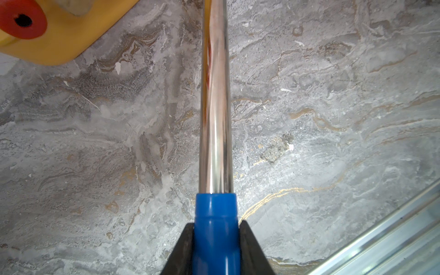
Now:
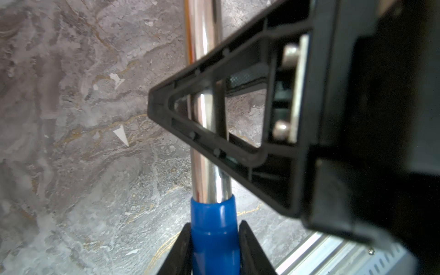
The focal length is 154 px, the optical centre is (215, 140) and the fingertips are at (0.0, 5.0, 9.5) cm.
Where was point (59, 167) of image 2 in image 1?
[178, 139]
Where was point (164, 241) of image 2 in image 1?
[250, 206]
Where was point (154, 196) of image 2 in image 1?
[244, 167]
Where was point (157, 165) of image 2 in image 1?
[247, 141]
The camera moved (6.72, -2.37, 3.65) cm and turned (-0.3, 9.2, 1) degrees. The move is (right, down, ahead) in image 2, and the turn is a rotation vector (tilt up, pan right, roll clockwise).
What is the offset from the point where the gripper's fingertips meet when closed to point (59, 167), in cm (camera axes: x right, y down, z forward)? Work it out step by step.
In image 1: (178, 139)
Lens distortion: small
Corrected for the turn = (178, 139) rotated by (0.3, -9.2, -1) degrees = (151, 139)
Disparity in x = 151 - 59 = 92 px
Pixels from centre = 151 - 215 = -64 px
Depth = (focal length * move right - pixels from centre * move ahead) / disparity = (154 * 6.72 - (-64) * 3.65) / 92 = (1034.88 - (-233.6)) / 92 = 1268.48 / 92 = 13.8 cm
Right of the camera ~ -14.0 cm
Down from the camera ~ 2.2 cm
Offset = (right, down, depth) - fingertips = (-14.0, 2.2, 13.8) - (0.0, 5.0, 9.5) = (-14.0, -2.8, 4.3) cm
Between the fingers? no
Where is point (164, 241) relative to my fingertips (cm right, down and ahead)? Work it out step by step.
In image 1: (250, 206)
Lens distortion: small
Corrected for the turn = (250, 206) rotated by (0.3, -9.2, -1) degrees = (226, 203)
Disparity in x = 226 - 164 = 62 px
Pixels from centre = 226 - 215 = 11 px
Depth = (focal length * move right - pixels from centre * move ahead) / disparity = (154 * 6.72 - 11 * 3.65) / 62 = (1034.88 - 40.15) / 62 = 994.73 / 62 = 16.0 cm
Right of the camera ~ -5.3 cm
Down from the camera ~ 9.8 cm
Offset = (right, down, depth) - fingertips = (-5.3, 9.8, 16.0) - (0.0, 5.0, 9.5) = (-5.3, 4.8, 6.5) cm
Between the fingers? no
